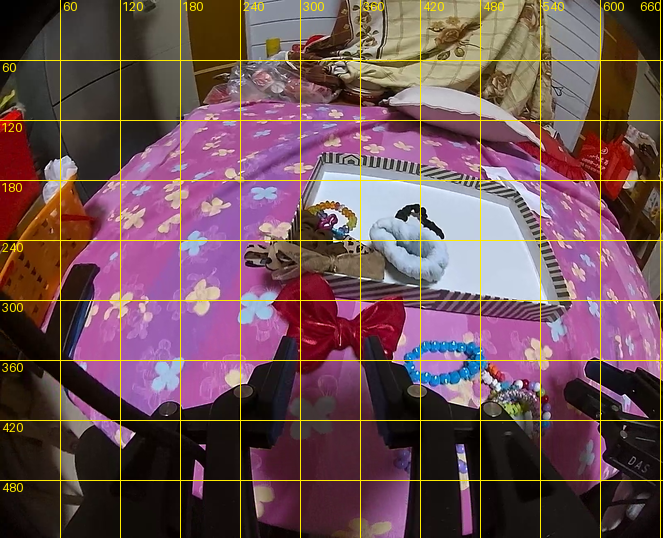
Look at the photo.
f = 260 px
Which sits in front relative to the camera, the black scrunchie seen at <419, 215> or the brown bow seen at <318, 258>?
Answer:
brown bow
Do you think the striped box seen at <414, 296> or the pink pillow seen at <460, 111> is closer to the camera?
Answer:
striped box
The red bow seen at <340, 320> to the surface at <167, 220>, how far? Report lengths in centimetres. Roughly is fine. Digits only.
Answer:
28
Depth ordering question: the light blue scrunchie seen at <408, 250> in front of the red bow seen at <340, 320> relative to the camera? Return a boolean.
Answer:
false
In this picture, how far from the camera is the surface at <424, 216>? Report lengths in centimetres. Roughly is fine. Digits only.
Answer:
31
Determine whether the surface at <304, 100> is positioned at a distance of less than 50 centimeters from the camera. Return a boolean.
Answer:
false
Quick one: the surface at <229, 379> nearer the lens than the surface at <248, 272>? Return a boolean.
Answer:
true
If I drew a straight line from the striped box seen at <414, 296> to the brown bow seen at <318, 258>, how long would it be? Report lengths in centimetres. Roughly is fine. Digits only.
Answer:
9
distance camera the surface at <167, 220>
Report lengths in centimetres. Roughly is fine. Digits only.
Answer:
30
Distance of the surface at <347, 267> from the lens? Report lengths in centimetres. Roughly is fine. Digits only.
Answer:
23
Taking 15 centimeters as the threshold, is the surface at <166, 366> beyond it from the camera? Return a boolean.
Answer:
true
